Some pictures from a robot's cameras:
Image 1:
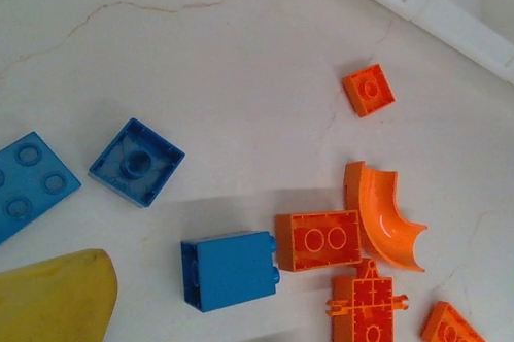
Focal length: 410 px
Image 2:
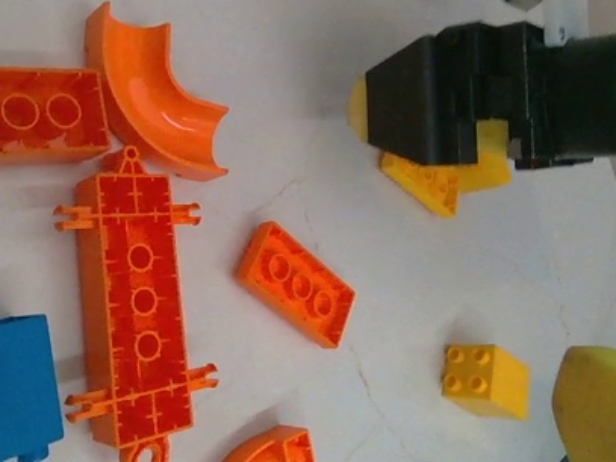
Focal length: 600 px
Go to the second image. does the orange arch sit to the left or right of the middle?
left
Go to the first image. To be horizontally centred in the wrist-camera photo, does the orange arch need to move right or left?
left
